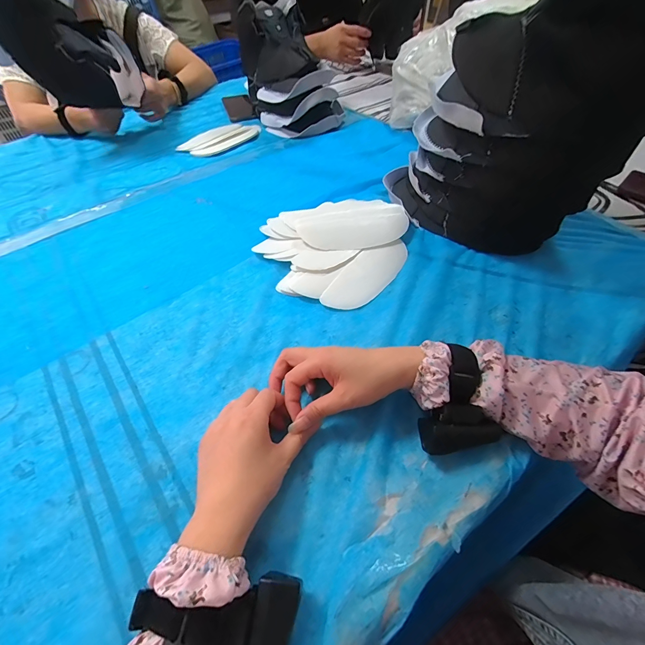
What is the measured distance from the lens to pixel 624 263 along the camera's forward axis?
0.45m

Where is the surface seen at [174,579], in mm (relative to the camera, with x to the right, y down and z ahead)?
(-96, 166, 216)

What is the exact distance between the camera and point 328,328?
42.7 centimetres

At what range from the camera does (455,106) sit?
1.308ft

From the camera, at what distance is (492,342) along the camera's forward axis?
0.33 metres

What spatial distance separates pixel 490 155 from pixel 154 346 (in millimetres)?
473

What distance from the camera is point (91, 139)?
2.565ft

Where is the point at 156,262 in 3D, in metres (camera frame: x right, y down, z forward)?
(-0.253, -0.091, 0.508)

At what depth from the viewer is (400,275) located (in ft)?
1.55

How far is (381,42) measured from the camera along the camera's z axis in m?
0.92

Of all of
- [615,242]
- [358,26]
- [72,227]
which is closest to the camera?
[615,242]

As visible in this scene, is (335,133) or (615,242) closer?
(615,242)

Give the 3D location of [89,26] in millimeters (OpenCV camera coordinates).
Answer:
(-436, -555, 624)

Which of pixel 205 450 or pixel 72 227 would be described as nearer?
pixel 205 450

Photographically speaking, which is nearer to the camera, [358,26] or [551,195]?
[551,195]

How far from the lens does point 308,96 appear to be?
2.296 feet

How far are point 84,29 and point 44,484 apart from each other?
2.585 feet

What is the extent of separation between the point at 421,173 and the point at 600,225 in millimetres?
275

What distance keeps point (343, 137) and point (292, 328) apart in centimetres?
53.3

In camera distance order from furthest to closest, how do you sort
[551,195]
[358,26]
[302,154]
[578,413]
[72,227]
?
[358,26], [302,154], [72,227], [551,195], [578,413]

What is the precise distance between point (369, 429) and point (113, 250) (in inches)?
18.71

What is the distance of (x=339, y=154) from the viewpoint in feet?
2.27

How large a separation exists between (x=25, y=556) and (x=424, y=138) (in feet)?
2.13
